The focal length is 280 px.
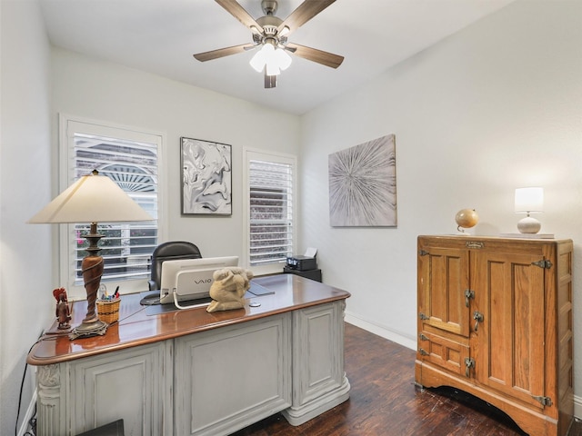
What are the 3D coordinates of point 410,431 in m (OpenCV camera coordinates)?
(0.77, 1.36, 1.78)

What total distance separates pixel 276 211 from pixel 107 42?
2.71 meters

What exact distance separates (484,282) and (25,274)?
116 inches

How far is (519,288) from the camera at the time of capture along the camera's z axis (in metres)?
1.75

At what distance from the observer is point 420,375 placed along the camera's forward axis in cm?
223

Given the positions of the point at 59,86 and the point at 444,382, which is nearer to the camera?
the point at 444,382

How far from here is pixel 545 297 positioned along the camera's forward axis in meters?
1.65

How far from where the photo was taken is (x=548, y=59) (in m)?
2.02

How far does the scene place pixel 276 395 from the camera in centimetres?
180

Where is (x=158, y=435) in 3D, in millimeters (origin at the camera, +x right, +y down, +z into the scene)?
(-674, 1110, 1414)

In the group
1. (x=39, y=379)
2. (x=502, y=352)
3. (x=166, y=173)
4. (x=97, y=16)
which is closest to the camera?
(x=39, y=379)

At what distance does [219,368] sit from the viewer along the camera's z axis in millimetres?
1600

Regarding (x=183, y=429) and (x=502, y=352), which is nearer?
(x=183, y=429)

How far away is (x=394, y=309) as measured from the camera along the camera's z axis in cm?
309

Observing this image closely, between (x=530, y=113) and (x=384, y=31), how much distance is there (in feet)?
4.50

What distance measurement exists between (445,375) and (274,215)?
2.82 meters

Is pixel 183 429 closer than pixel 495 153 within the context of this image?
Yes

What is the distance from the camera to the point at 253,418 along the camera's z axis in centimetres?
170

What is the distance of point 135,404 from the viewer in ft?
4.46

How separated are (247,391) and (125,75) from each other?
332cm

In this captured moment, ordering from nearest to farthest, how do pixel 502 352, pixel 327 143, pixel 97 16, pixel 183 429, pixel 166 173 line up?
pixel 183 429 → pixel 502 352 → pixel 97 16 → pixel 166 173 → pixel 327 143

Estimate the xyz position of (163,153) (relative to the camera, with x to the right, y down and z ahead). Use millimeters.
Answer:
(-1493, -749, 3242)

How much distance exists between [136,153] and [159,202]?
0.59m
